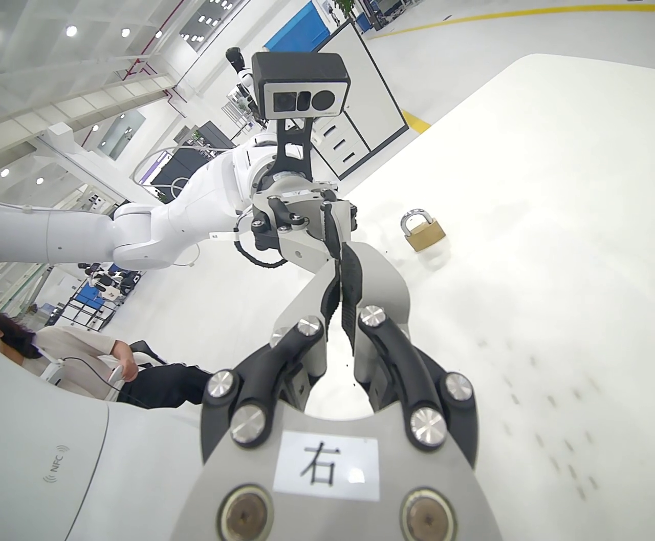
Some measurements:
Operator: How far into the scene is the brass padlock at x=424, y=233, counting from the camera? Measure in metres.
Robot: 0.314 m.
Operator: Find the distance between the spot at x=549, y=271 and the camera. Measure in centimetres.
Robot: 21.9 cm.
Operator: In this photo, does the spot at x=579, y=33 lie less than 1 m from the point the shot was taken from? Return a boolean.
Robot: False
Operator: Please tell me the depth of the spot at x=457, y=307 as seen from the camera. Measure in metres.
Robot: 0.258 m.
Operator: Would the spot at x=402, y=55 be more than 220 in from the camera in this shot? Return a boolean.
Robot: False
